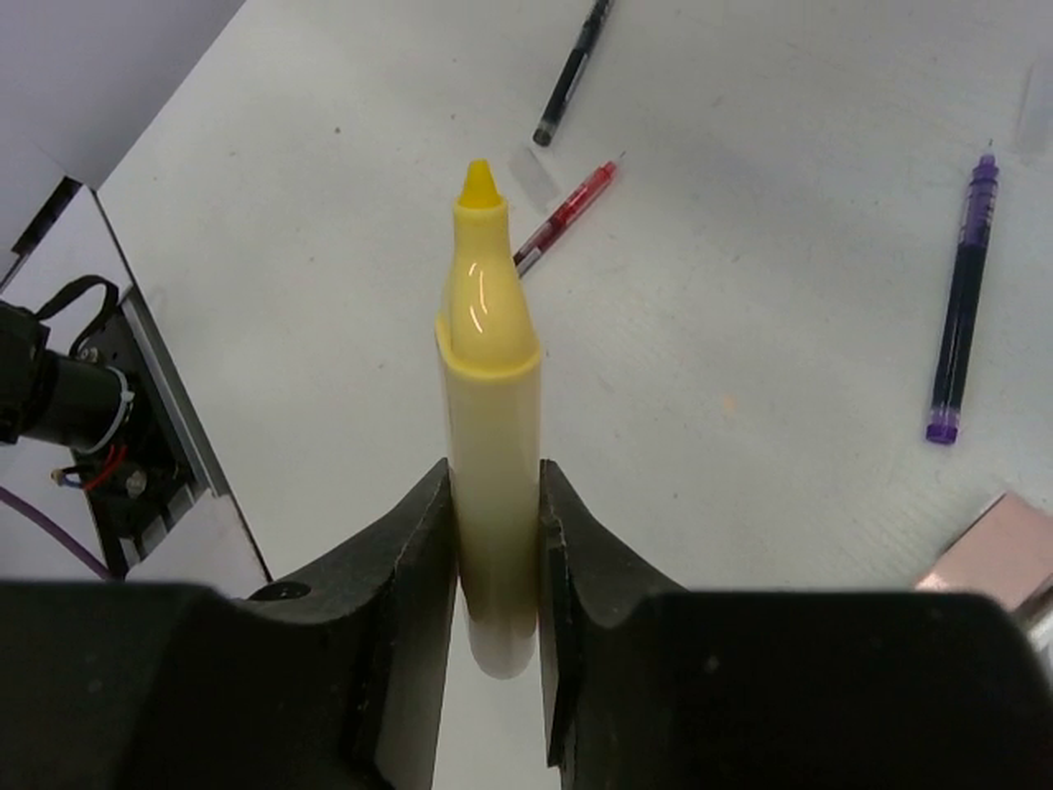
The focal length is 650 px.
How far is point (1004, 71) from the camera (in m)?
0.259
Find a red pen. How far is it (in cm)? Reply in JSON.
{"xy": [568, 214], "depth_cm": 33.6}
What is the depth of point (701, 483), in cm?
26.9
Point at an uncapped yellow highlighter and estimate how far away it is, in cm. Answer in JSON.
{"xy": [489, 379], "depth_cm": 8.8}
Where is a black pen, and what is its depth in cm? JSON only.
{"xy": [573, 74], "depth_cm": 36.4}
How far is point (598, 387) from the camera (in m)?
0.305
